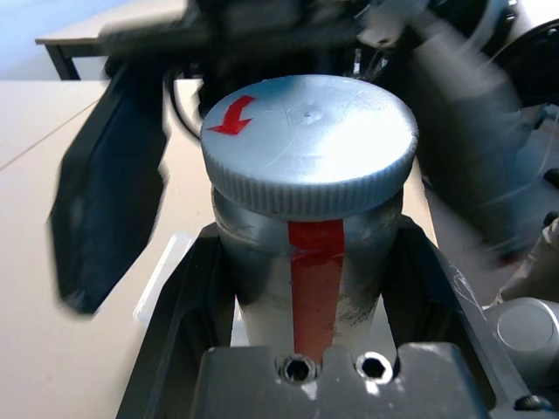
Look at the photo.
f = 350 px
### I wonder if pixel 79,201 is further away from the camera than pixel 240,44.
[a] No [b] Yes
a

### 4.9 cm — is pixel 120,195 closer than that to the camera?
[a] No [b] Yes
a

### What distance is pixel 318,255 from the camera at?
[a] 18.0 cm [b] 9.0 cm [c] 35.7 cm
b

### What's the depth to pixel 102,124?
[a] 9.5 cm [b] 44.3 cm [c] 95.6 cm [d] 20.5 cm
a

### Find the distance between pixel 267,254 and the camera.
[a] 9.3 cm [b] 6.1 cm [c] 4.1 cm
a

### Give me the range from the camera to pixel 186,287.
[a] 9.6 cm [b] 5.7 cm
a

